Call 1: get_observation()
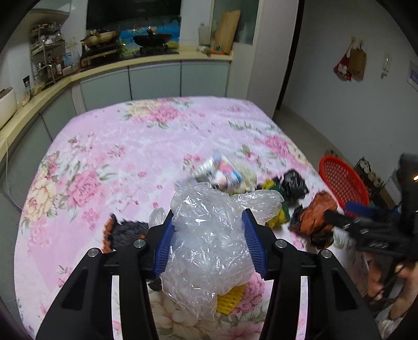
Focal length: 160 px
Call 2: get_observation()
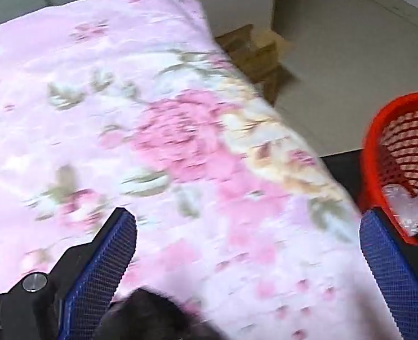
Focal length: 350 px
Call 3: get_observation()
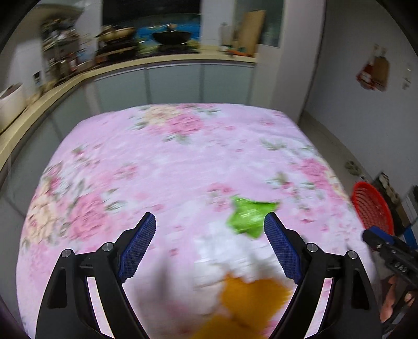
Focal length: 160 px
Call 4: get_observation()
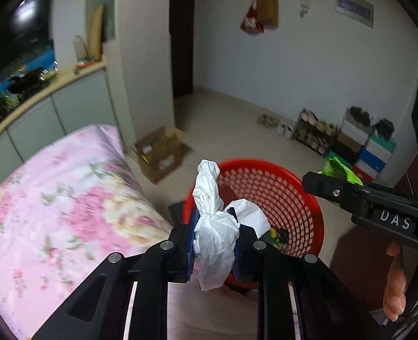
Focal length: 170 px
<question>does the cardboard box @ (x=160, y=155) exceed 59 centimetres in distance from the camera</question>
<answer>Yes.</answer>
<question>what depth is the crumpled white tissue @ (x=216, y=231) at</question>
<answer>The distance from the camera to the crumpled white tissue @ (x=216, y=231) is 7.7 centimetres.</answer>
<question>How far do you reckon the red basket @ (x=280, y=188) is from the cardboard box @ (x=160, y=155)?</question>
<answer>The red basket @ (x=280, y=188) and the cardboard box @ (x=160, y=155) are 83.3 centimetres apart.</answer>
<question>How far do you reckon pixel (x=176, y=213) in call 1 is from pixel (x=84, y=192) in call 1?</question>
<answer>The 3D distance between pixel (x=176, y=213) in call 1 and pixel (x=84, y=192) in call 1 comes to 20.8 centimetres.</answer>
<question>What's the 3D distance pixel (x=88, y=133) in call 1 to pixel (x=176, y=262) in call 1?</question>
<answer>Taking depth into account, pixel (x=88, y=133) in call 1 and pixel (x=176, y=262) in call 1 are 38.7 centimetres apart.</answer>
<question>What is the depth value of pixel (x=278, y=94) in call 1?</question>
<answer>In camera coordinates, pixel (x=278, y=94) in call 1 has a depth of 105.1 centimetres.</answer>
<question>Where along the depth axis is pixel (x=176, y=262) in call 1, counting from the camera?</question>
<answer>The camera is separated from pixel (x=176, y=262) in call 1 by 10.2 centimetres.</answer>
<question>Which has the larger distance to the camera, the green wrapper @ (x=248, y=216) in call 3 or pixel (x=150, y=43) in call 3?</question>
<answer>Between the green wrapper @ (x=248, y=216) in call 3 and pixel (x=150, y=43) in call 3, the object deeper in the scene is pixel (x=150, y=43) in call 3.</answer>
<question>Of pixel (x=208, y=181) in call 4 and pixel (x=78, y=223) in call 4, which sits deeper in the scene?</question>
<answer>Of pixel (x=208, y=181) in call 4 and pixel (x=78, y=223) in call 4, the more remote from the camera is pixel (x=78, y=223) in call 4.</answer>
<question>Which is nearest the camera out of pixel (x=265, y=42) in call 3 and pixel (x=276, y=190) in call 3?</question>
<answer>Looking at pixel (x=265, y=42) in call 3 and pixel (x=276, y=190) in call 3, the camera sits closer to pixel (x=276, y=190) in call 3.</answer>
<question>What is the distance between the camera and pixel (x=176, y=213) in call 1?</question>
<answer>Seen from the camera, pixel (x=176, y=213) in call 1 lies at a depth of 12.4 centimetres.</answer>
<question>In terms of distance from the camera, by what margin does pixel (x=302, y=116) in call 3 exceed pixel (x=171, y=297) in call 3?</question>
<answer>The distance from the camera to pixel (x=302, y=116) in call 3 exceeds that to pixel (x=171, y=297) in call 3 by 193.3 centimetres.</answer>
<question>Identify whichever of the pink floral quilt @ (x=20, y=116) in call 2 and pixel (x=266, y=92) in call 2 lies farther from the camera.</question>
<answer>Checking the pink floral quilt @ (x=20, y=116) in call 2 against pixel (x=266, y=92) in call 2, the farther from the camera turns out to be pixel (x=266, y=92) in call 2.</answer>
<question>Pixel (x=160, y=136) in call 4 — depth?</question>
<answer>Pixel (x=160, y=136) in call 4 has a depth from the camera of 106.9 centimetres.</answer>
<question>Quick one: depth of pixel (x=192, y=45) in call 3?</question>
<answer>The camera sees pixel (x=192, y=45) in call 3 at a depth of 111.8 centimetres.</answer>
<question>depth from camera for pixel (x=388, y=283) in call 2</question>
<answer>Pixel (x=388, y=283) in call 2 has a depth from the camera of 8.9 centimetres.</answer>
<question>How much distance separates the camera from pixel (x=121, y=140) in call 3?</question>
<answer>The camera sees pixel (x=121, y=140) in call 3 at a depth of 29.7 centimetres.</answer>
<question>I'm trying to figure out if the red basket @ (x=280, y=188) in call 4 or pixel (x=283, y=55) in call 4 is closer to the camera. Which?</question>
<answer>Looking at the red basket @ (x=280, y=188) in call 4 and pixel (x=283, y=55) in call 4, what sits nearer the lens is the red basket @ (x=280, y=188) in call 4.</answer>
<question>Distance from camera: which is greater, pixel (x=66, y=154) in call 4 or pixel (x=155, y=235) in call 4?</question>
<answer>Of pixel (x=66, y=154) in call 4 and pixel (x=155, y=235) in call 4, the one sitting further away is pixel (x=66, y=154) in call 4.</answer>
